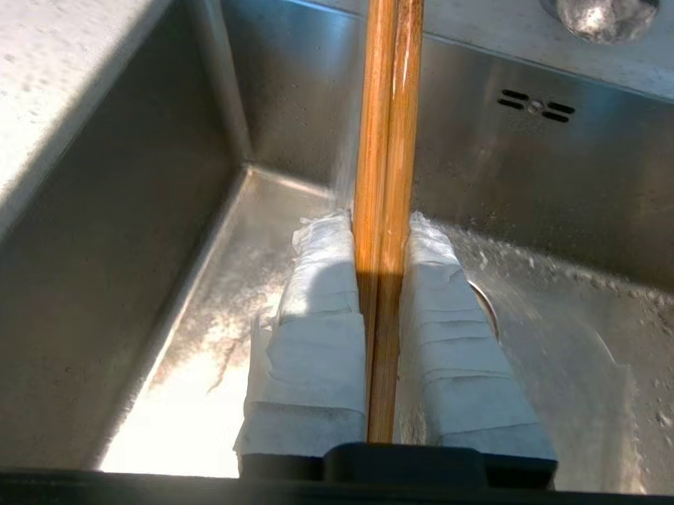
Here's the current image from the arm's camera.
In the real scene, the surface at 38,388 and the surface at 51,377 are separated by 1.0 centimetres, point to point.
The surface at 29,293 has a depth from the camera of 24.7 centimetres.
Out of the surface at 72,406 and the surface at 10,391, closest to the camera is the surface at 10,391.
